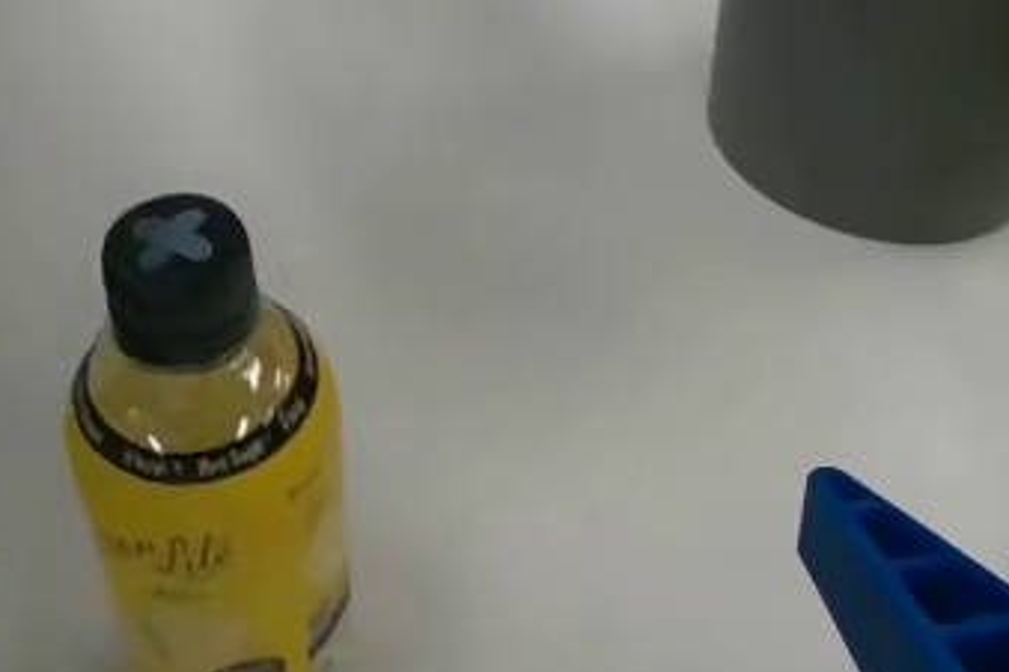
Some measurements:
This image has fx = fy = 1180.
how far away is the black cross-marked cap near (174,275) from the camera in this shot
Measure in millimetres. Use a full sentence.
The distance from the camera to the black cross-marked cap near (174,275) is 227 mm.
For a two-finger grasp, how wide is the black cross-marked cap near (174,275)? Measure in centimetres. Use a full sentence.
Width-wise, the black cross-marked cap near (174,275) comes in at 2.9 cm.
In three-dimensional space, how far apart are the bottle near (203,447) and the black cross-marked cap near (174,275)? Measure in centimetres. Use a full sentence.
The straight-line distance between the bottle near (203,447) and the black cross-marked cap near (174,275) is 4.1 cm.
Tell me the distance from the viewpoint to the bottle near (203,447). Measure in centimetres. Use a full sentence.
The bottle near (203,447) lies at roughly 24.4 cm from the camera.
